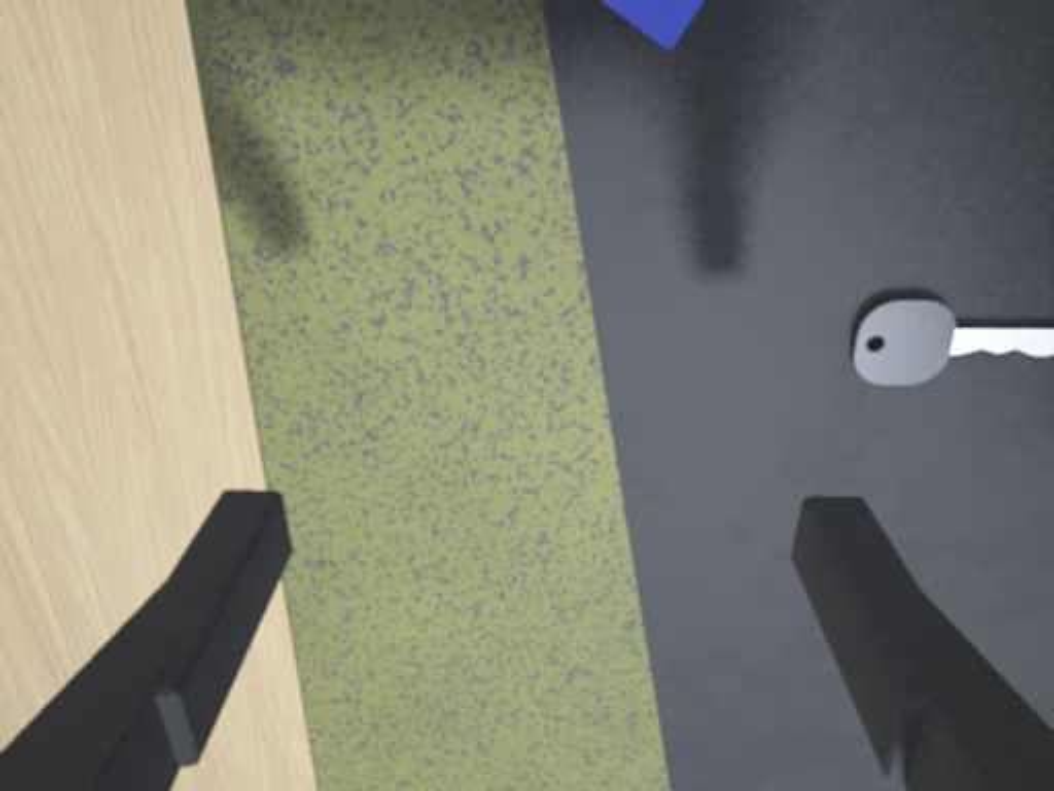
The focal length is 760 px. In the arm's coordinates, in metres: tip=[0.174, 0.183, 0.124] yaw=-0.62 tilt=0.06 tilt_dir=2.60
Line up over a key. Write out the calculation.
Key: at (929, 338)
Where the gripper would land: (558, 352)
Gap right in the picture ≈ 0.080 m
Gap up in the picture ≈ 0.008 m
Picture right, in the arm's axes = (cos(yaw), sin(yaw)) = (cos(-0.62), sin(-0.62)) = (0.814, -0.581)
Picture up, in the arm's axes = (-sin(yaw), cos(yaw)) = (0.581, 0.814)
Move = gap right × picture right + gap up × picture up = 0.080 × (0.814, -0.581) + 0.008 × (0.581, 0.814) = (0.070, -0.040) m
New position = tip + move = (0.174, 0.183) + (0.070, -0.040) = (0.244, 0.143) m
Distance to move = √(0.070² + (-0.040)²) = 0.081 m
Lined up before moving (within 0.02 m)? 0.081 ≥ 0.02, so no
